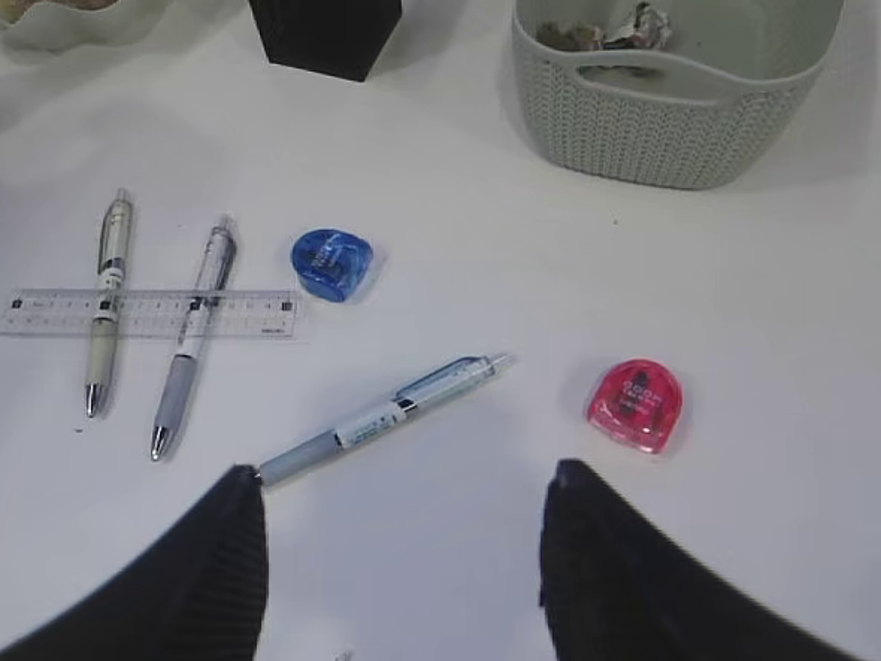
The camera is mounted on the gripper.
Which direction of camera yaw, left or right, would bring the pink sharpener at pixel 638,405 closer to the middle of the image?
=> Right
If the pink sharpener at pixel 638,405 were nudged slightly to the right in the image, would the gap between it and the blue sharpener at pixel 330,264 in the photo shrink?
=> No
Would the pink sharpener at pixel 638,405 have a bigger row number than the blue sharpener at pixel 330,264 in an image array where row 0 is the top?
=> Yes
